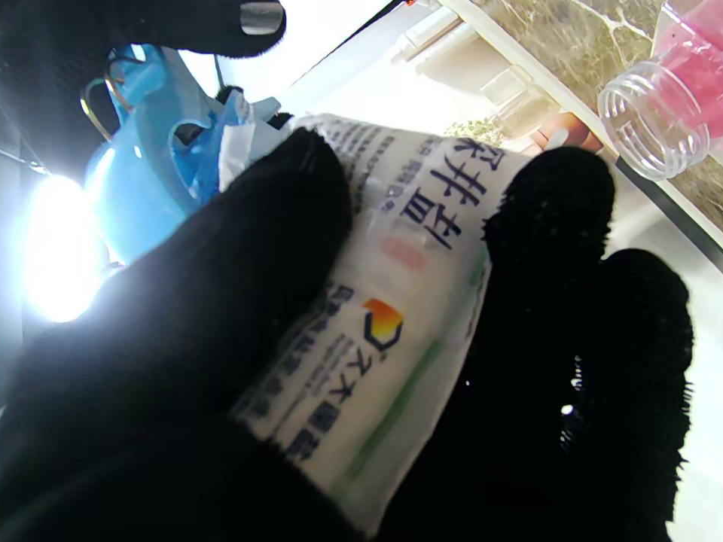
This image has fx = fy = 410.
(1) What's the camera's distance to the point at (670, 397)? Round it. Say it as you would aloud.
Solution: Eight centimetres
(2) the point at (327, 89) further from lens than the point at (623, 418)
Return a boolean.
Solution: True
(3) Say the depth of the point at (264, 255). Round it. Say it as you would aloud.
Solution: Seven centimetres
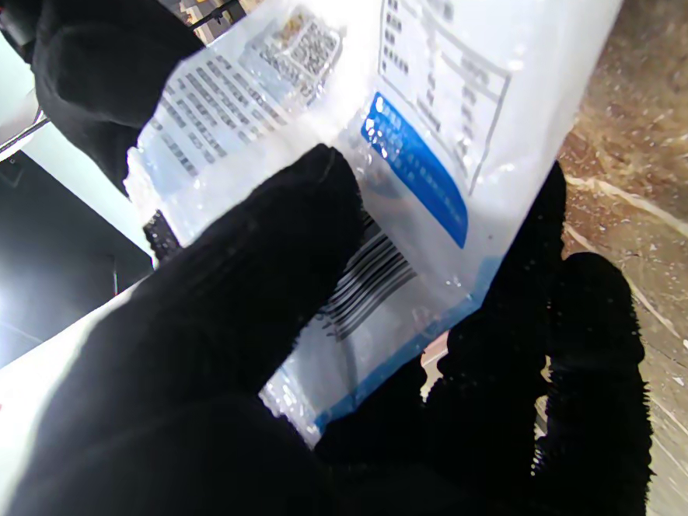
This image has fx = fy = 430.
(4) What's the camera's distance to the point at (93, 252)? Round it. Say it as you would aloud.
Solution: Three hundred twenty-seven centimetres
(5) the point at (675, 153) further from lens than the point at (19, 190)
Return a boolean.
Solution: False
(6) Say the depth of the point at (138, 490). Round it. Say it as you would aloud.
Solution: Five centimetres
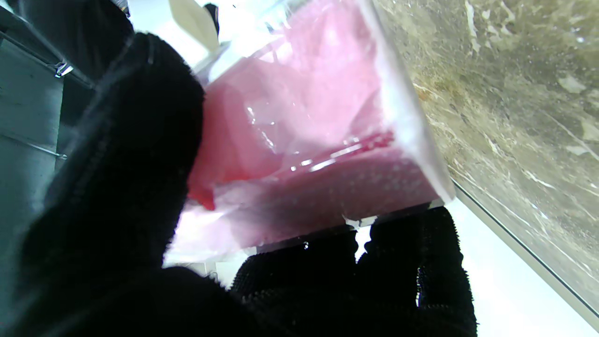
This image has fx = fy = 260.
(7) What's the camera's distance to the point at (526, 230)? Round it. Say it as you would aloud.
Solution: Thirty-four centimetres
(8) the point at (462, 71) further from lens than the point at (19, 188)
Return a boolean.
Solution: False
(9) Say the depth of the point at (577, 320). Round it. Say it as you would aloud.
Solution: Thirty-seven centimetres
